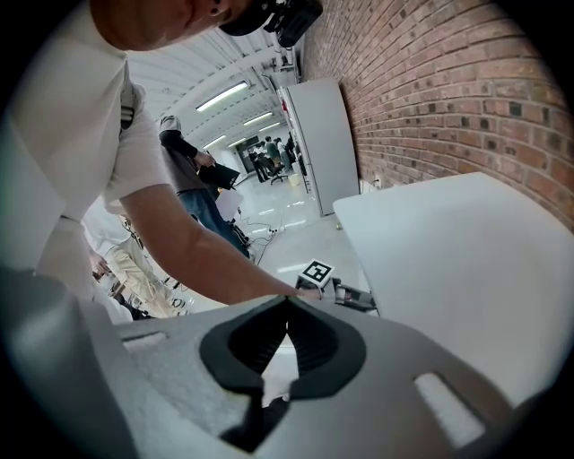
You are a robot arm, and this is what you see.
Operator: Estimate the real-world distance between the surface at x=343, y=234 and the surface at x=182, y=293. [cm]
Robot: ~183.9 cm
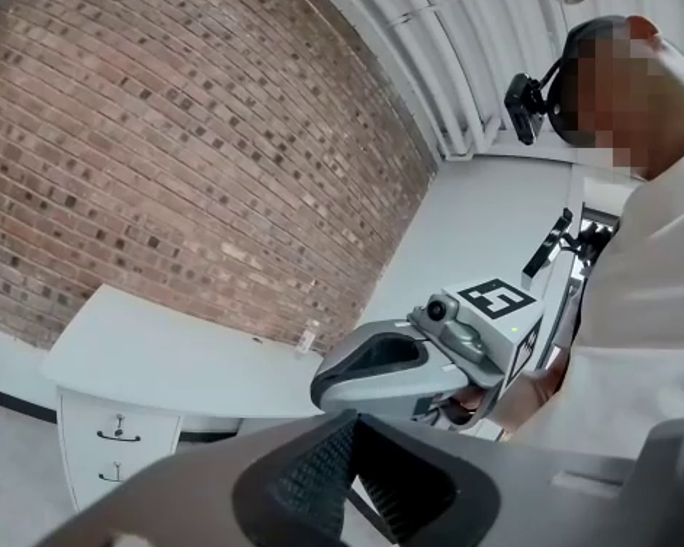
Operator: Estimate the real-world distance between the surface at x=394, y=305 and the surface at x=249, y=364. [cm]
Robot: ~87.1 cm
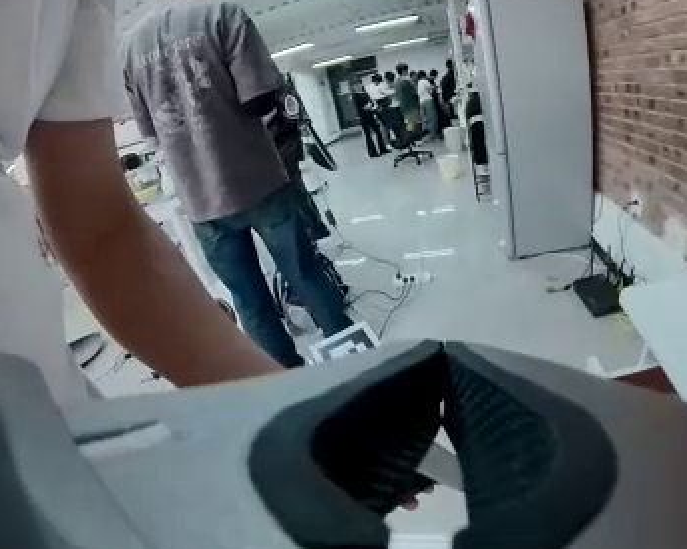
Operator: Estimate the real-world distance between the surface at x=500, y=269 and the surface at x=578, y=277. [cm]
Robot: ~39.4 cm
